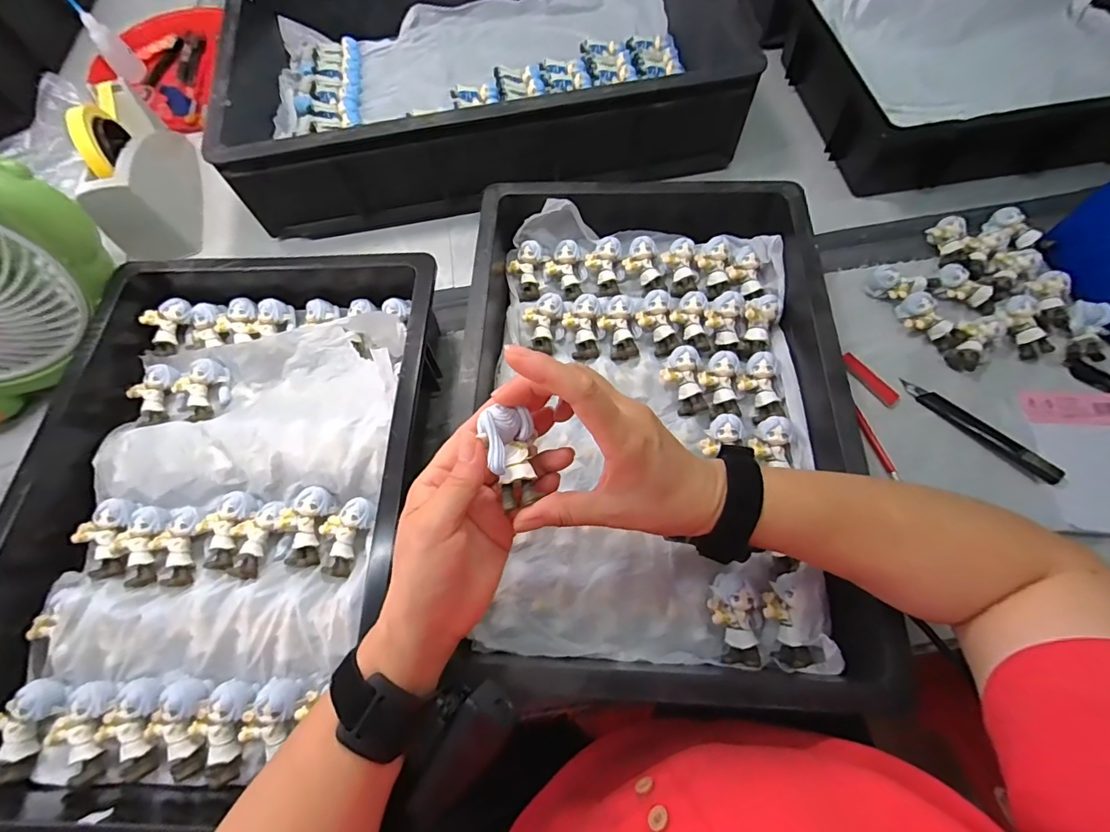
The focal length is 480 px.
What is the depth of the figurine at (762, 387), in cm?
44.1
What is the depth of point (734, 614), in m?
0.349
